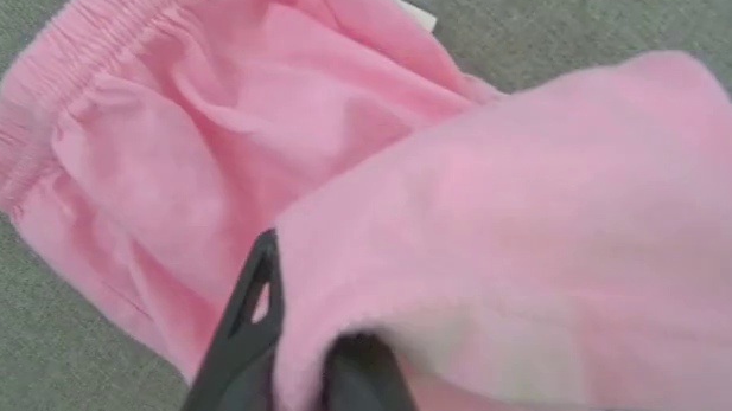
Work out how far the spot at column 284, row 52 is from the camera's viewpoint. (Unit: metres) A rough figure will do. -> About 0.16 metres.
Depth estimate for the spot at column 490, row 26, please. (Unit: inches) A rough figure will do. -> The depth is 8 inches.
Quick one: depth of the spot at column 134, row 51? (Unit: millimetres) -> Its depth is about 143 millimetres.
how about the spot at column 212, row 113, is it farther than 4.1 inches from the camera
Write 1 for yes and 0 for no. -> 1
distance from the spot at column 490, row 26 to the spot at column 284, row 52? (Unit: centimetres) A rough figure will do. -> roughly 8 centimetres
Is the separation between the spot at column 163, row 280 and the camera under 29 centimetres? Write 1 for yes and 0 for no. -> 1
